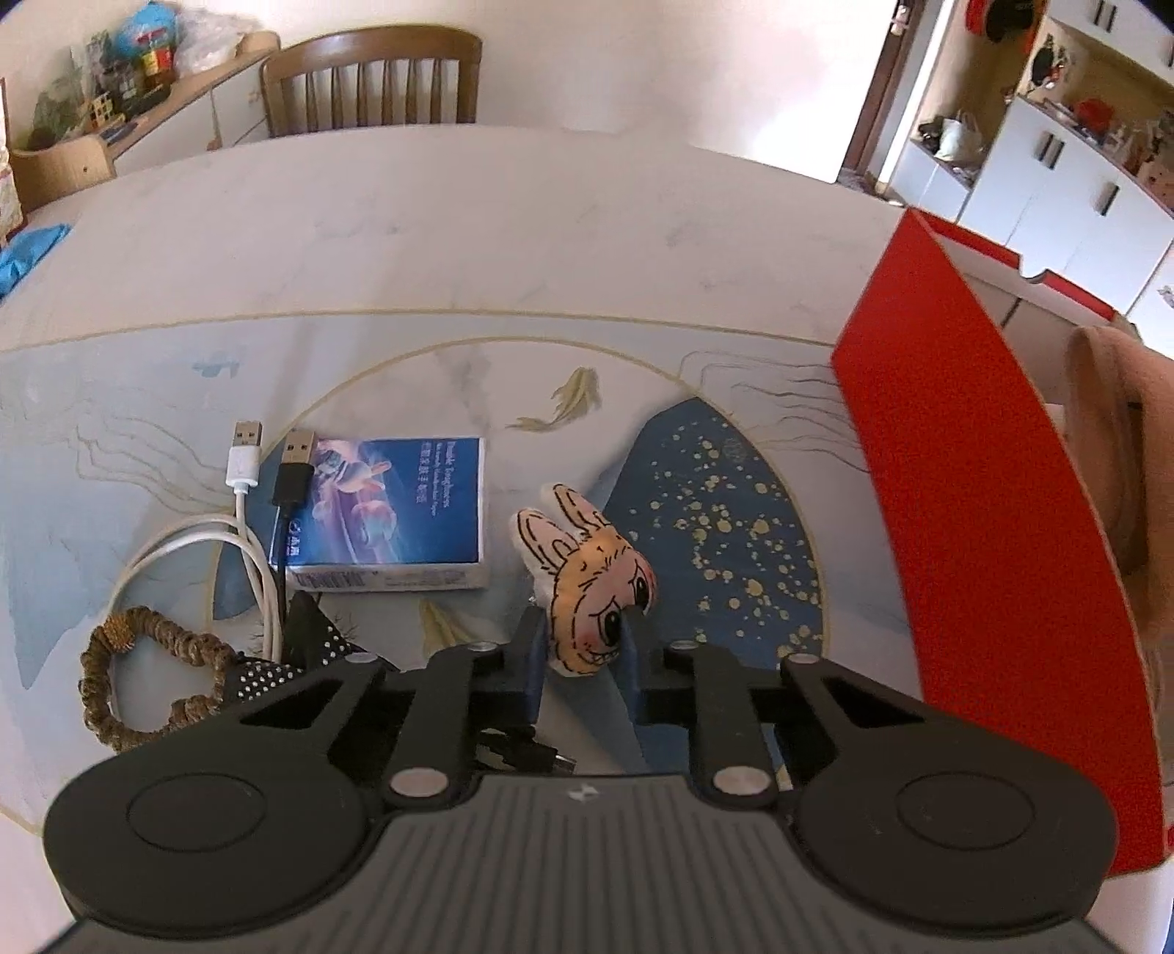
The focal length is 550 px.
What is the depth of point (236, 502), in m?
0.191
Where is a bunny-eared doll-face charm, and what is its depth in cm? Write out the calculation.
Position in the image: (593, 574)
Endpoints: (560, 484), (613, 658)
Apparent span = sqrt((613 - 560)^2 + (658 - 484)^2) = 182 px
True span ≈ 5.3 cm
Distance = focal length * true span / apparent span = 550 * 5.3 / 182 = 16.0 cm
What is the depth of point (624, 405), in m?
0.250
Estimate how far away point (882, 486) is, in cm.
23.3
